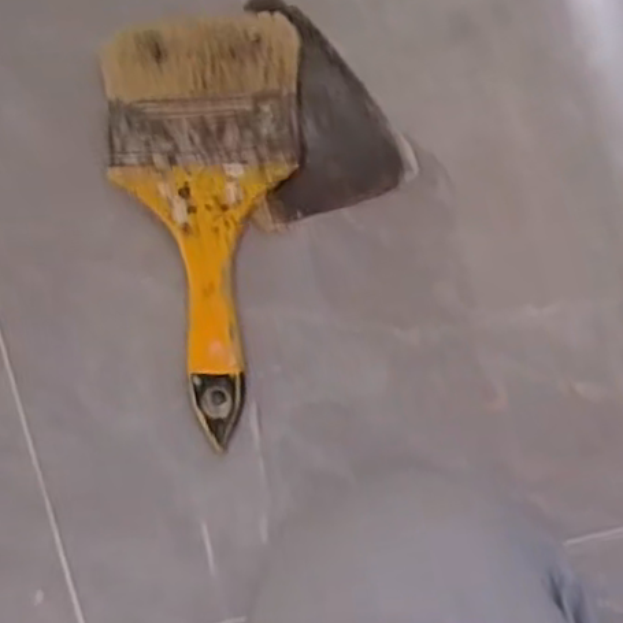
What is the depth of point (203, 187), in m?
0.48
